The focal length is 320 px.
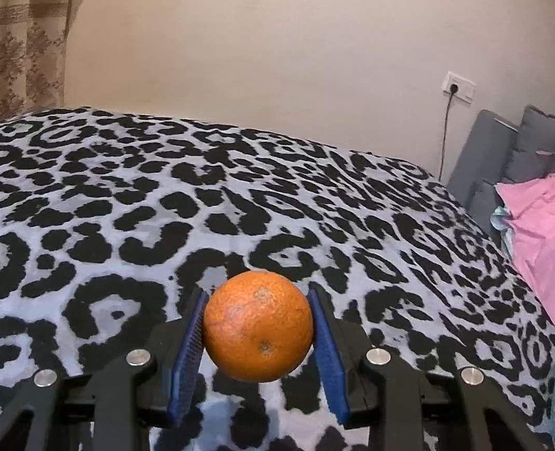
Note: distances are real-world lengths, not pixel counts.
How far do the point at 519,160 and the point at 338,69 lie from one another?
3.023ft

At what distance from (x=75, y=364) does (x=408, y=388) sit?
0.17m

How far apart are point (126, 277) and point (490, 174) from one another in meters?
1.50

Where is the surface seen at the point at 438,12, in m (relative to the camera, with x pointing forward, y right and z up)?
(0.928, 0.642, 0.813)

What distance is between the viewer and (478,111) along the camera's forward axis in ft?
3.90

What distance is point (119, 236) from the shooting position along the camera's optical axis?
0.749ft

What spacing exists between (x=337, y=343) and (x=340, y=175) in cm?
36.8

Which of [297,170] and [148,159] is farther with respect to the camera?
[297,170]

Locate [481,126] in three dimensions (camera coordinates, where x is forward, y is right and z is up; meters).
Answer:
(1.189, 0.930, 0.432)

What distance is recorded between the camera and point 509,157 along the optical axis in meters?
1.17

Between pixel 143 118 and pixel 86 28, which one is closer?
pixel 143 118

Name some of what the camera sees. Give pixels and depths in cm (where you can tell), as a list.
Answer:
- cord [445, 130]
- leopard-print bed cover [79, 235]: 21.6 cm

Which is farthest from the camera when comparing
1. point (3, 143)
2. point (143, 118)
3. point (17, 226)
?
point (143, 118)

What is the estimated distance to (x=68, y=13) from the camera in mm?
761

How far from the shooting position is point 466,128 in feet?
4.03

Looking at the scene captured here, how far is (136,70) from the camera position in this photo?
94.5 cm

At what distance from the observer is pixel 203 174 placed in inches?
13.30

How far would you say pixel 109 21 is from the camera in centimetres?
82.5
